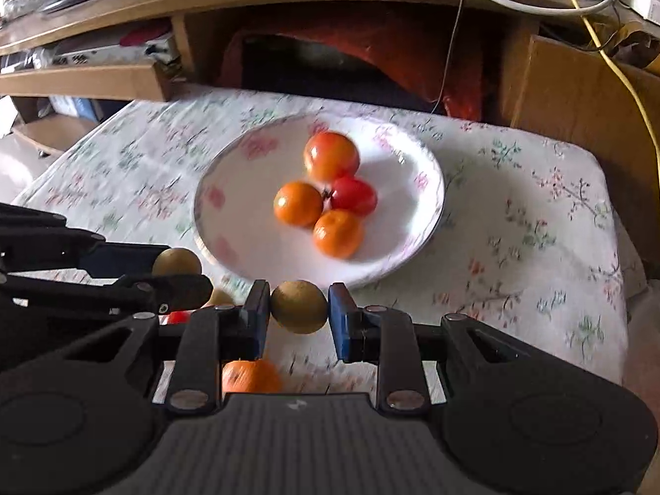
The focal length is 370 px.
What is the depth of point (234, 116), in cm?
39.8
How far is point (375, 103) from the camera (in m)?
0.429
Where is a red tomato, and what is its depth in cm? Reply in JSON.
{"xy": [352, 195], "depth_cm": 25.0}
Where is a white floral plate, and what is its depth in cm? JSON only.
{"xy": [239, 233], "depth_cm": 26.5}
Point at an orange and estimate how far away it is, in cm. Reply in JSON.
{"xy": [338, 233], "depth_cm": 22.8}
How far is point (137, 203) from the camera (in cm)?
31.6
